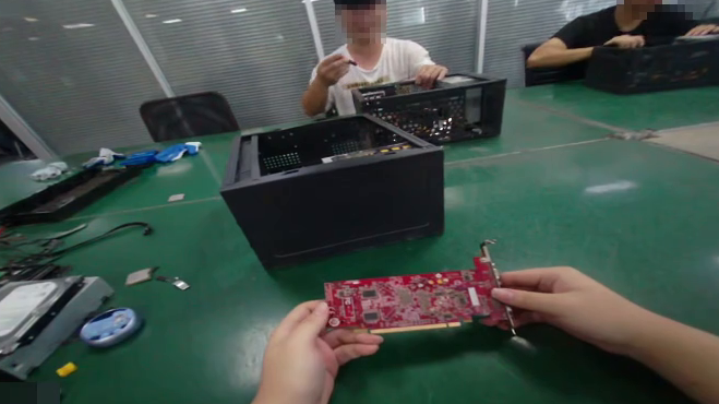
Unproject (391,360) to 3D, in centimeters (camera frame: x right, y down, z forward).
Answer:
(3.1, 20.4, 30.8)

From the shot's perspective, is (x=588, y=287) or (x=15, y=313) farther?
(x=15, y=313)

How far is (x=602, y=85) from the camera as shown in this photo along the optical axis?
4.444 feet

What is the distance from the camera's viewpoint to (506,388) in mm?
270

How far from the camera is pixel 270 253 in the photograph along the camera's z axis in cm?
45.9

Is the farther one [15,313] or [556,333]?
[15,313]

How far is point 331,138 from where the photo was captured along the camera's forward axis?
29.82 inches

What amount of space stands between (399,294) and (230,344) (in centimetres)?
21.0

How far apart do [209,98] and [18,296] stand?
5.975ft

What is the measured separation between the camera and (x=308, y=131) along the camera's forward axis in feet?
2.428

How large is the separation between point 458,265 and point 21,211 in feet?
3.526

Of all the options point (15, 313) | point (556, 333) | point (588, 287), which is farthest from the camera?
point (15, 313)

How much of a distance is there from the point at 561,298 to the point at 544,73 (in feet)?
5.408

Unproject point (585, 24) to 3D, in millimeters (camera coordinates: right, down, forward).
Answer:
(875, -898, 1452)

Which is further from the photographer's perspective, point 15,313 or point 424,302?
point 15,313

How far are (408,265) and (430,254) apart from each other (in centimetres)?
4.1

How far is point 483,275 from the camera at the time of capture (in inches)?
13.08

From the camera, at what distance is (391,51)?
146.3 centimetres

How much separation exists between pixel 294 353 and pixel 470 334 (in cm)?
18.0

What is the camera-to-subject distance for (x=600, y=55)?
1372mm

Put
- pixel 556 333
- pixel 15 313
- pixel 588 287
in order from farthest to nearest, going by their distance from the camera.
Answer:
pixel 15 313
pixel 556 333
pixel 588 287

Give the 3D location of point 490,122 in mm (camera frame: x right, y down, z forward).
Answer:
(352, -275, 962)

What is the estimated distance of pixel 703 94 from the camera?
1.114m
